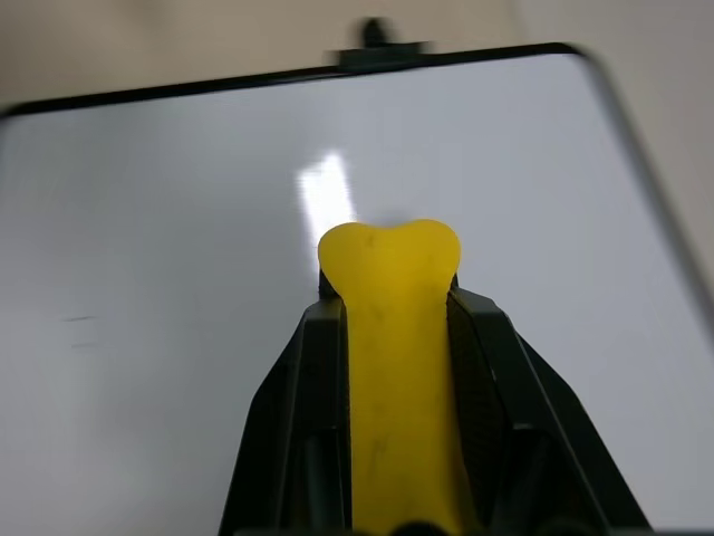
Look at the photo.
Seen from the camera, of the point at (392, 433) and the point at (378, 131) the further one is the point at (378, 131).
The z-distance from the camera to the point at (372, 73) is 14.7 centimetres.
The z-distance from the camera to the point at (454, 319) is 8.9 centimetres.
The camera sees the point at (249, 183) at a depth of 13.0 centimetres.
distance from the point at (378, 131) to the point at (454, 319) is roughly 7.5 centimetres
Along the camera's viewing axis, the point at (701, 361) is 12.5 centimetres out.
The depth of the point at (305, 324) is 8.2 centimetres.
